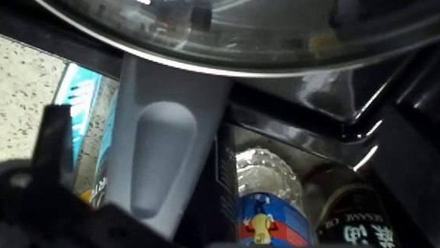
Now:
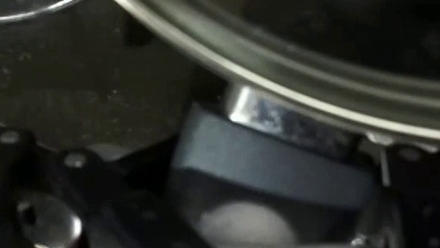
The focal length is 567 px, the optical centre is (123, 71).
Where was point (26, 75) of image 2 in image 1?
out of view
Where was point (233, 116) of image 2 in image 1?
moved
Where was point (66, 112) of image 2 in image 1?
out of view
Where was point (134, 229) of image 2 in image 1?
on the gripper
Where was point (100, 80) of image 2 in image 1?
out of view
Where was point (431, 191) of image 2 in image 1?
on the gripper
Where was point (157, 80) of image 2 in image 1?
out of view
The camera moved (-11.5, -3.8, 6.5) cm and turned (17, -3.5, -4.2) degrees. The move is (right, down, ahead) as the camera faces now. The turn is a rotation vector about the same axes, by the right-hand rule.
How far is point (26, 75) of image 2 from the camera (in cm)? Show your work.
In image 1: out of view, so can't triangulate
Depth by eye ~ 22.3 cm
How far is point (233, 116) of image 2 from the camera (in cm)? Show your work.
In image 1: it moved, so can't triangulate
Depth by eye ~ 14.1 cm
